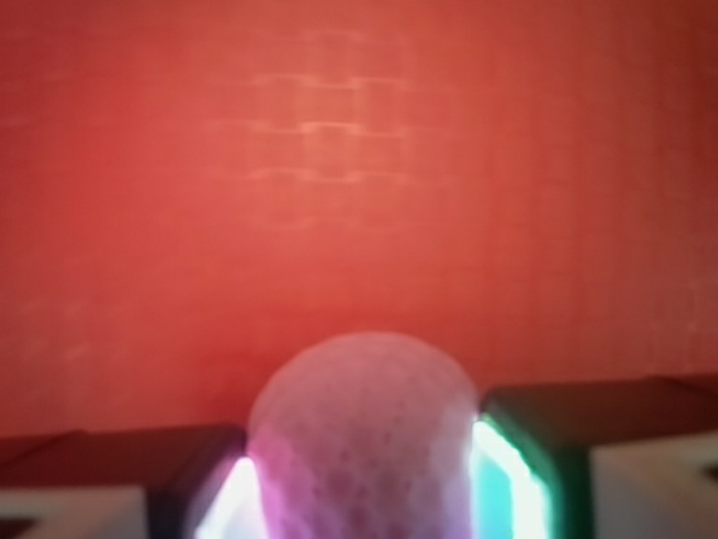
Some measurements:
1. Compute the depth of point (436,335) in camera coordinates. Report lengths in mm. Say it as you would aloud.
Eighty-six millimetres
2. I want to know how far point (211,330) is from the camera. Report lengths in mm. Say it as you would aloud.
Eighty-six millimetres
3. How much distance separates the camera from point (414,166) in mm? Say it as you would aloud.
Eighty-seven millimetres
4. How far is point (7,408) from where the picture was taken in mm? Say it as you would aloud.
Eighty-five millimetres
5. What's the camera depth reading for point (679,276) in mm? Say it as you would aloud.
Eighty-seven millimetres
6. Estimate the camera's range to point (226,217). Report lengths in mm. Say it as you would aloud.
Eighty-seven millimetres
